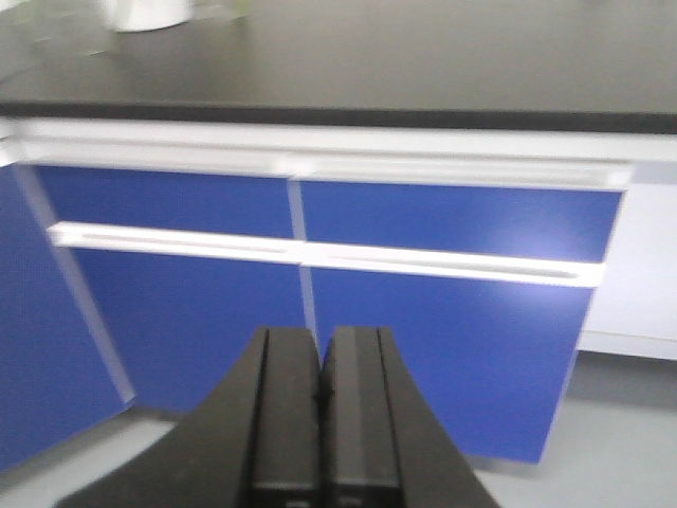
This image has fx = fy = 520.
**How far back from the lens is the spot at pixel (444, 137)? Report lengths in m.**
About 0.567 m

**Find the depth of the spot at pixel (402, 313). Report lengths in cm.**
About 71.5 cm

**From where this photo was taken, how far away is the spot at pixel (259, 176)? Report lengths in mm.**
About 647 mm

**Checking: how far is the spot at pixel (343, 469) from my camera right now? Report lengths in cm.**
About 7.4 cm

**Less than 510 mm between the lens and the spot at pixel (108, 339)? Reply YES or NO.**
NO

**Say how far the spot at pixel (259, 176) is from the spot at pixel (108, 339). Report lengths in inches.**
About 17.5 in

